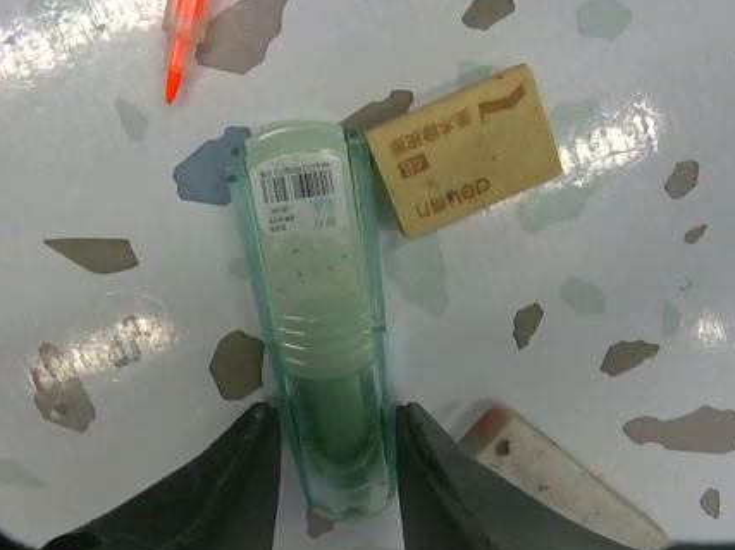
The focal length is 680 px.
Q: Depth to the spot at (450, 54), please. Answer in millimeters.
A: 137
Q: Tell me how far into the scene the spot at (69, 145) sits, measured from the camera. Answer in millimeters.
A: 134
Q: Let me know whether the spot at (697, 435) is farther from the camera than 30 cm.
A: No.
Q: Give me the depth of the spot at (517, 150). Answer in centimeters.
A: 13.0
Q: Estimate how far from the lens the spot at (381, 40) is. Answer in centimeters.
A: 13.6
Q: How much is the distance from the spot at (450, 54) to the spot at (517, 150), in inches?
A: 1.0
